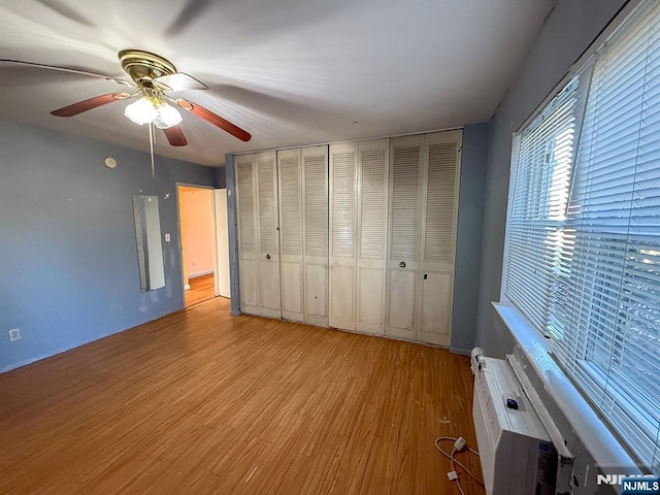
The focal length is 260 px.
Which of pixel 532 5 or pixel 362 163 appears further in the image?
pixel 362 163

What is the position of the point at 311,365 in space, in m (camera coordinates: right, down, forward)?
(-0.18, 1.20, 2.60)

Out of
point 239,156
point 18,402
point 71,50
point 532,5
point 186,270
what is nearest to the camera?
point 532,5

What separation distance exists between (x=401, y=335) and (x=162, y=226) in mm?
3764

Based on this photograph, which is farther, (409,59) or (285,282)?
(285,282)

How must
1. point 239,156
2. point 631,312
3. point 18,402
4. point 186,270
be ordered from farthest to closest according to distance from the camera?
point 186,270 > point 239,156 > point 18,402 > point 631,312

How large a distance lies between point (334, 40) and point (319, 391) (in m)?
2.49

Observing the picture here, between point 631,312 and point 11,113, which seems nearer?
point 631,312

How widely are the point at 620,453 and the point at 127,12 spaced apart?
2.36m

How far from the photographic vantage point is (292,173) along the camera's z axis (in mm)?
3438

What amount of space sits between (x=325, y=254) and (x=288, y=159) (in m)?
1.37

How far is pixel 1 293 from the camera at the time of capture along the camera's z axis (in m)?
2.43

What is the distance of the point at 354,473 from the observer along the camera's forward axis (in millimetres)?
1499

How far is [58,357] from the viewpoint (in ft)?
8.99

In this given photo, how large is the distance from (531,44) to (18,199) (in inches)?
171

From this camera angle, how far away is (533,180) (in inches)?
57.1

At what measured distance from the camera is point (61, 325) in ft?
9.32

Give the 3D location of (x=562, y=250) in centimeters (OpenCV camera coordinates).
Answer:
(97, 1, 107)

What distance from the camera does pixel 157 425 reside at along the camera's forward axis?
183 centimetres

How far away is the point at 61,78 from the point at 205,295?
3.96 meters

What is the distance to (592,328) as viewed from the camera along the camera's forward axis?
2.81ft

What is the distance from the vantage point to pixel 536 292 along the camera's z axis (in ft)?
4.28

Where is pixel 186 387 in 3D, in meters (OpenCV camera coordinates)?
(-1.27, 1.23, 2.25)
